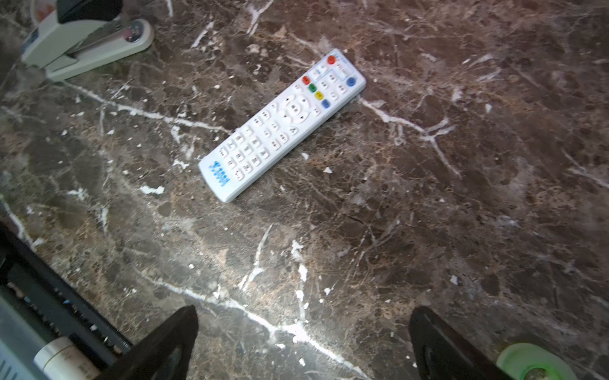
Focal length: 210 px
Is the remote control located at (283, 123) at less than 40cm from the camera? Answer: Yes
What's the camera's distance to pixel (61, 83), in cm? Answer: Around 28.4cm.
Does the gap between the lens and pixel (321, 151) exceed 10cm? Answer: Yes
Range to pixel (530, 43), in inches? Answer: The depth is 8.2in.
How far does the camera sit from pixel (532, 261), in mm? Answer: It's roughly 186mm from the lens.
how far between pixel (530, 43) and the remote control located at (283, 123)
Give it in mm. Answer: Estimated: 251mm.
